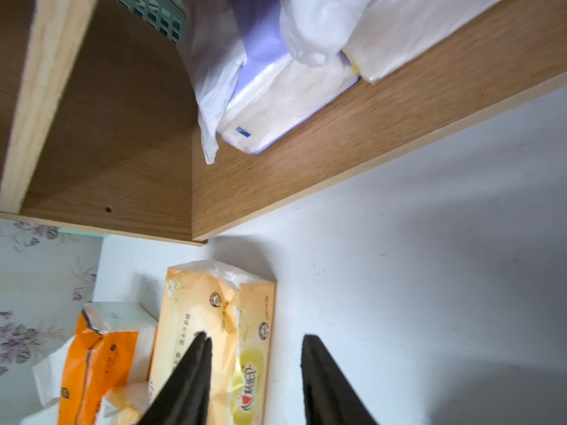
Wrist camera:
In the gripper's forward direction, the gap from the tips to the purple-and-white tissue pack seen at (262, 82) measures 0.099 m.
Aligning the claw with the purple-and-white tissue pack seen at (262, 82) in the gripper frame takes 0.006 m to the right and 0.084 m up.
